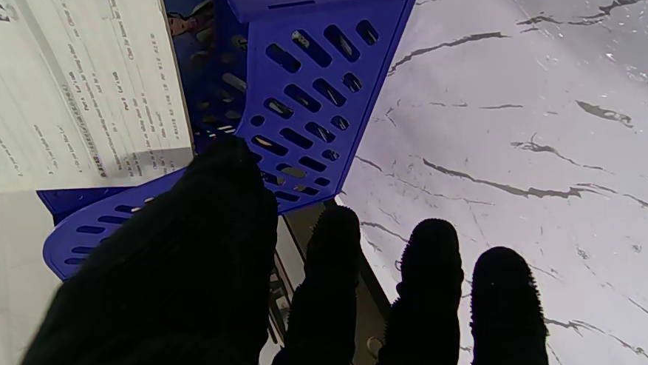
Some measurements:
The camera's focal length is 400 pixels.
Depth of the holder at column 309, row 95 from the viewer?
326 mm.

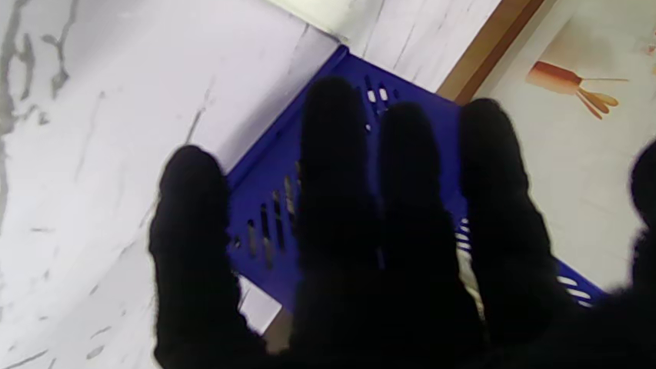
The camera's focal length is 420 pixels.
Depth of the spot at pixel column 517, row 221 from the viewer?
104 mm.

